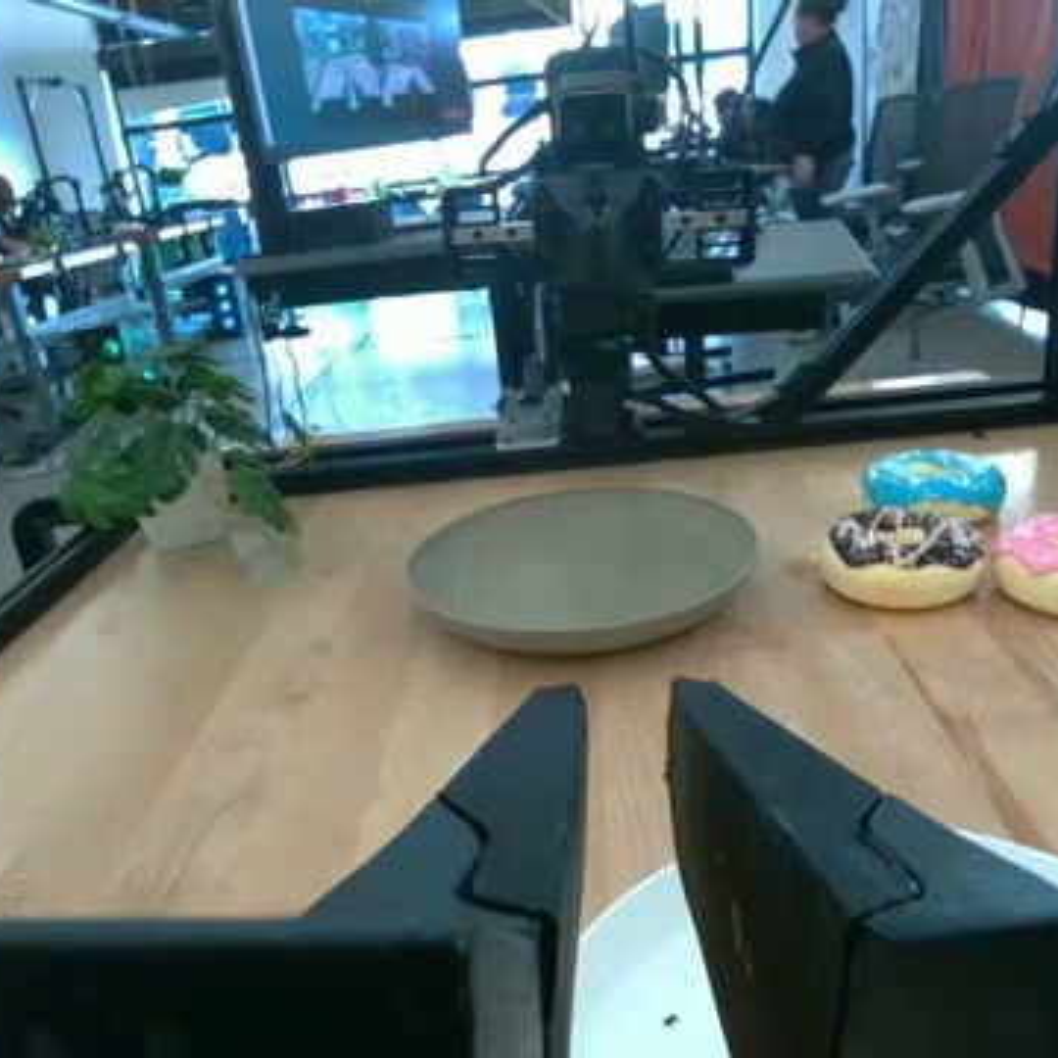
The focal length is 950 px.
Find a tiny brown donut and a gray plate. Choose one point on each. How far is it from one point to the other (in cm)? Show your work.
Tiny brown donut: pixel (903, 556), depth ≈ 47.9 cm
Gray plate: pixel (568, 571), depth ≈ 56.0 cm
Gap in the image plane ≈ 16.6 cm
Depth gap = 56.0 - 47.9 = 8.1 cm
Straight-line distance = sqrt(gap in the image plane^2 + depth gap^2) = sqrt(16.6^2 + 8.1^2) = 18.5 cm
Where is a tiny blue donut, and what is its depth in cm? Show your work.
Location: (941, 483)
Opposite edges: (868, 472), (1005, 493)
Apparent span = sqrt((1005 - 868)^2 + (493 - 472)^2) = 139 px
Real span ≈ 7.9 cm
Distance from the camera = focal length * real span / apparent span = 950 * 7.9 / 139 = 54.0 cm
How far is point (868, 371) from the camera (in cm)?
78.6
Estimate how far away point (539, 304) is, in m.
0.711
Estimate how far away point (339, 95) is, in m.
1.218
